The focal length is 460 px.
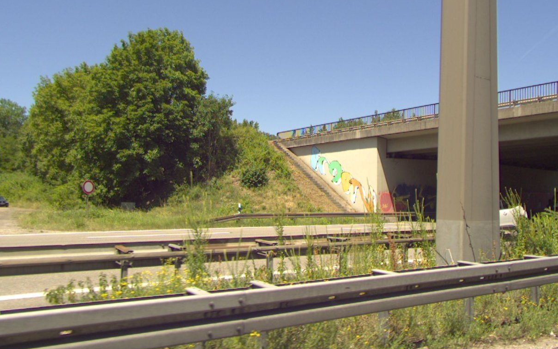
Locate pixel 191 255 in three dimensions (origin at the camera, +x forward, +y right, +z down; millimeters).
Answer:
(5903, -1161, 1015)

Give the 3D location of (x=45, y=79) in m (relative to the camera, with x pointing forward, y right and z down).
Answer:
(45.38, -23.81, -9.25)

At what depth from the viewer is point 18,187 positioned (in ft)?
36.3

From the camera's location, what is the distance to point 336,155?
38.2 m

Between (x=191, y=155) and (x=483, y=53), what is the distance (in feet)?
108

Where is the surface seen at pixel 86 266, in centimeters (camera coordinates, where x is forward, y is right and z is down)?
(523, -227, 104)

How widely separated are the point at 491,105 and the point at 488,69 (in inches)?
20.9

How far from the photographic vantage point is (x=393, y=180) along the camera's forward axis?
36291 mm

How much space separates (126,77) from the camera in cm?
3592

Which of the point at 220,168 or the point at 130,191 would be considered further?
the point at 130,191

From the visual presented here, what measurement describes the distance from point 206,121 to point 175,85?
12.9ft

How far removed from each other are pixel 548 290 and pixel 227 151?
1346 inches

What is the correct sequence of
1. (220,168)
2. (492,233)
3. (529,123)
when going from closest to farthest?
1. (492,233)
2. (529,123)
3. (220,168)

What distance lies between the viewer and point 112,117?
114 ft

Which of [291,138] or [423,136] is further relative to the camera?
[291,138]

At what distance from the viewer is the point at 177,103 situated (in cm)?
3581

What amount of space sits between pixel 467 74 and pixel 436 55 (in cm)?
58

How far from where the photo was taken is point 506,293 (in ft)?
19.7

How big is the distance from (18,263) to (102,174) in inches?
1337

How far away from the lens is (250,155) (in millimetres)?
38465

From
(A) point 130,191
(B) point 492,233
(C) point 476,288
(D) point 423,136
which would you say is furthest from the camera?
(A) point 130,191

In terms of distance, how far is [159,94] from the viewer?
118ft

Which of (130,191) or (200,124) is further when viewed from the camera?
(130,191)
